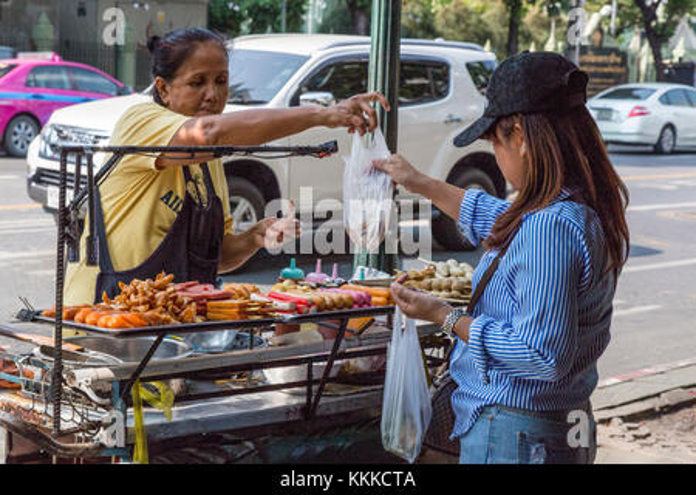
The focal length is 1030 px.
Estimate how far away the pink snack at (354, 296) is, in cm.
356.4
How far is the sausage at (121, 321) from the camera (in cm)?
292.2
